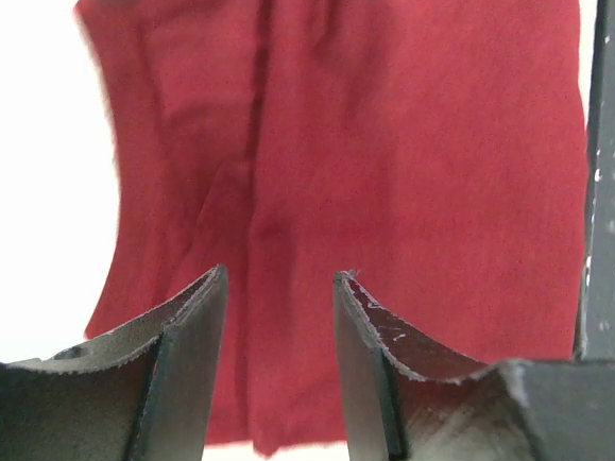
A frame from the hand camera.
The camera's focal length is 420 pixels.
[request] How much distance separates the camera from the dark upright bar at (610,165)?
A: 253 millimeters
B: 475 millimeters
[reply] A
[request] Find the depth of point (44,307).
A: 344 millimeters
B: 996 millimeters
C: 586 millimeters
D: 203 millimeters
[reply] D
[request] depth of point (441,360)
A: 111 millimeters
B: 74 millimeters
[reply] B
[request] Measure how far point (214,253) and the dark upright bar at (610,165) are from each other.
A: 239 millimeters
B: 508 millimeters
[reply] A
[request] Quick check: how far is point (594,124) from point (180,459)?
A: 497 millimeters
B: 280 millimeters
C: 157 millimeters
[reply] B
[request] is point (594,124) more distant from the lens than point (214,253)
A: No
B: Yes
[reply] B
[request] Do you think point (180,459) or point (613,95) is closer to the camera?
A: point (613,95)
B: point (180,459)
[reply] B
